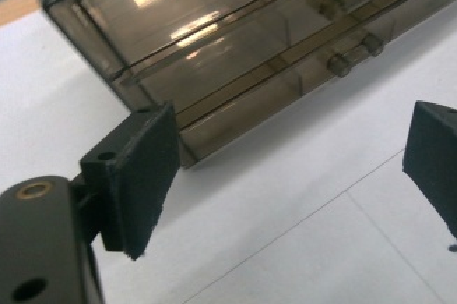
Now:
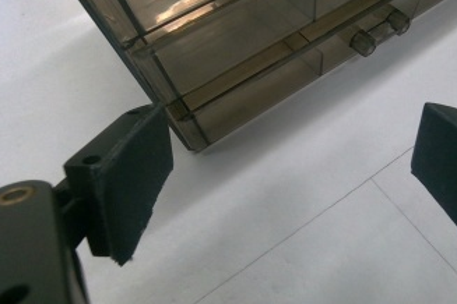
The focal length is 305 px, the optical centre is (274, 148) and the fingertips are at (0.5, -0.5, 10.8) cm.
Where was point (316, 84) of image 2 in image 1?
[298, 104]
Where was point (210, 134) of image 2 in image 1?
[198, 151]
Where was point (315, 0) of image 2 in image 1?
[287, 30]
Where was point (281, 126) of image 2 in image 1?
[264, 143]
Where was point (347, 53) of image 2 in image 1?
[325, 75]
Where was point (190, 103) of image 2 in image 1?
[180, 122]
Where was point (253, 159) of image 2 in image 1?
[237, 174]
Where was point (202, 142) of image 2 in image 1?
[191, 159]
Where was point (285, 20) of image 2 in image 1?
[262, 47]
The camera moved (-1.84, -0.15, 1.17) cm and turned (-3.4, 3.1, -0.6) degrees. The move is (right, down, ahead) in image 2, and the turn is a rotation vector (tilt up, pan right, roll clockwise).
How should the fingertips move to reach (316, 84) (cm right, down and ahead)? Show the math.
Match in image 1: (298, 104)
Lens distortion: small
Without the rotation = (298, 104) rotated by (3.4, -3.1, 0.6) degrees = (282, 86)
Shift in x = 282 − 316 = -34 px
Pixels from centre = 282 − 274 = 8 px
Depth = (focal length × move right − pixels from centre × move ahead) ÷ shift = (305 × (-1.84) − 8 × 1.17) ÷ (-34) = (-561.2 − 9.36) ÷ (-34) = -570.56 ÷ (-34) = 16.8 cm
Right of the camera = (x − centre x) × depth ÷ focal length = (316 − 274) × 16.8 ÷ 305 = 2.3 cm
Down from the camera = (y − centre y) × depth ÷ focal length = (84 − 148) × 16.8 ÷ 305 = -3.5 cm
From the fingertips = (right, down, depth) − fingertips = (2.3, -3.5, 16.8) − (0.5, -0.5, 10.8) = (1.8, -3.0, 6.0) cm
Between the fingers? no
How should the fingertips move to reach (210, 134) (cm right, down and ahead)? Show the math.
Match in image 1: (198, 151)
Lens distortion: small
Without the rotation = (198, 151) rotated by (3.4, -3.1, 0.6) degrees = (180, 132)
Shift in x = 180 − 210 = -30 px
Pixels from centre = 180 − 274 = -94 px
Depth = (focal length × move right − pixels from centre × move ahead) ÷ shift = (305 × (-1.84) − (-94) × 1.17) ÷ (-30) = (-561.2 − (-109.98)) ÷ (-30) = -451.22 ÷ (-30) = 15.0 cm
Right of the camera = (x − centre x) × depth ÷ focal length = (210 − 274) × 15.0 ÷ 305 = -3.1 cm
Down from the camera = (y − centre y) × depth ÷ focal length = (134 − 148) × 15.0 ÷ 305 = -0.7 cm
From the fingertips = (right, down, depth) − fingertips = (-3.1, -0.7, 15.0) − (0.5, -0.5, 10.8) = (-3.6, -0.2, 4.2) cm
Between the fingers? no
